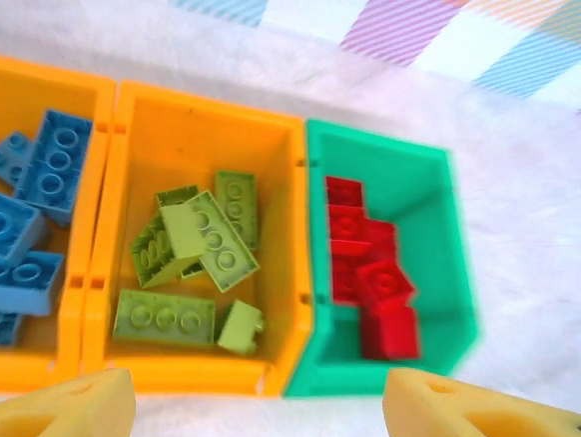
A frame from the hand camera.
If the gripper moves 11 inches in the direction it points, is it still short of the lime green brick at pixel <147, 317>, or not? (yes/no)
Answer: no
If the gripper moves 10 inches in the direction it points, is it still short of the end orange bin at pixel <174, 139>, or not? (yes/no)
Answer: no
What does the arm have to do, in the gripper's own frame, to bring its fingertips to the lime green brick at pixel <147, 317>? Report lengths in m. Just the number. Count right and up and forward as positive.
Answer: -0.07, -0.08, 0.14
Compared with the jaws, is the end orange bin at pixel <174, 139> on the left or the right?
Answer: left
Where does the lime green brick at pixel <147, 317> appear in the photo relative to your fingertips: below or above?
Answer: above
